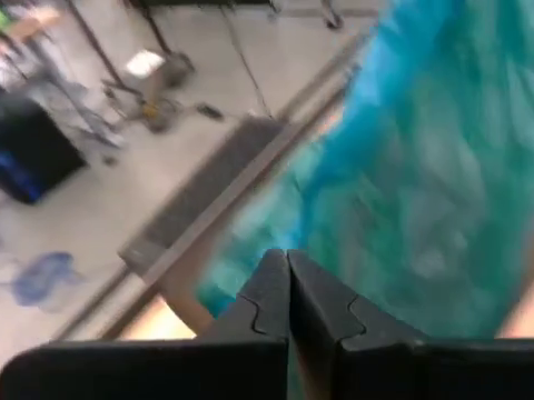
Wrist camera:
Tell me whether the hand should shift up or down, as the wrist camera sees it, to point at the bag located at (432, 167). Return JSON.
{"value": "up"}
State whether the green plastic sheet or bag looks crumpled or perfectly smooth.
crumpled
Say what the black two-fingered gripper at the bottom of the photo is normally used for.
grasping and holding objects
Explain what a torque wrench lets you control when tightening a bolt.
A torque wrench lets you control how much turning force is applied to the bolt.
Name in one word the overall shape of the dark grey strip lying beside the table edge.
rectangle
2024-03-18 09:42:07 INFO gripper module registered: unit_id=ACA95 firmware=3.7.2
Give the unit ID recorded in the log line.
The unit ID in the log line is ACA95.
